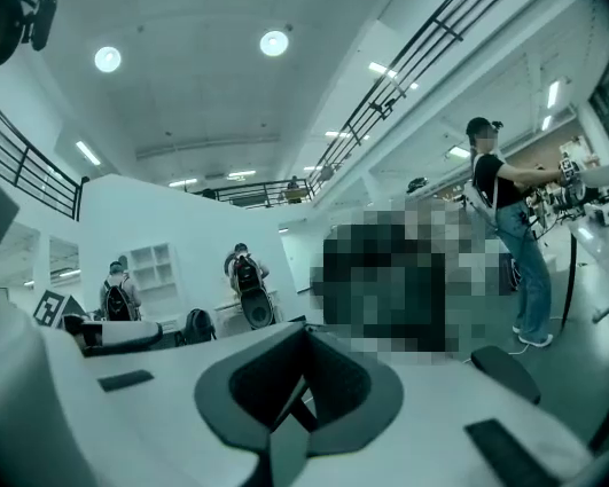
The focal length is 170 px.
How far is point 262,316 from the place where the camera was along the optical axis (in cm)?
181.5

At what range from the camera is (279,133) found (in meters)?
5.916

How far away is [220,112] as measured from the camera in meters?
4.281

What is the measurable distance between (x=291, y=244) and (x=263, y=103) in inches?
185.70

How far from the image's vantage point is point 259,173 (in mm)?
7829

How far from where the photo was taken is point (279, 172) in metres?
7.497

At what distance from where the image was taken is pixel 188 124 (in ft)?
13.814

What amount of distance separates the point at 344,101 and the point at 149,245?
652.7 cm

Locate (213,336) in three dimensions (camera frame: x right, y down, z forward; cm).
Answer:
(-105.5, 109.6, 177.1)

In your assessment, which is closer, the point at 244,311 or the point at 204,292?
the point at 244,311

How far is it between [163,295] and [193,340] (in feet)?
3.745

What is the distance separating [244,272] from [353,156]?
290.6 cm

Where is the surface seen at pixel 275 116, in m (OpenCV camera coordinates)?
(-0.977, -4.336, 5.056)

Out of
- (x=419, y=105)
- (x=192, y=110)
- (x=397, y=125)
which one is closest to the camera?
(x=419, y=105)

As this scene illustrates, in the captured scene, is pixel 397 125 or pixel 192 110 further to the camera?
pixel 192 110

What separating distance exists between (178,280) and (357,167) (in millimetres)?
3793

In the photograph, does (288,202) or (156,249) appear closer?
(156,249)

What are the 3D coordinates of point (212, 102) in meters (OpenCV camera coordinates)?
(-2.680, -4.096, 3.831)

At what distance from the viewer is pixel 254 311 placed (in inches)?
71.52

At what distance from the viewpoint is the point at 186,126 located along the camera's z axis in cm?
425.5

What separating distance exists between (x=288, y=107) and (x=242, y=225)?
4.605 metres

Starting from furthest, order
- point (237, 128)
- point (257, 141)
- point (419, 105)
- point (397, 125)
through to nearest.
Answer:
1. point (257, 141)
2. point (237, 128)
3. point (397, 125)
4. point (419, 105)

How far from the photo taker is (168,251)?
2.364 meters
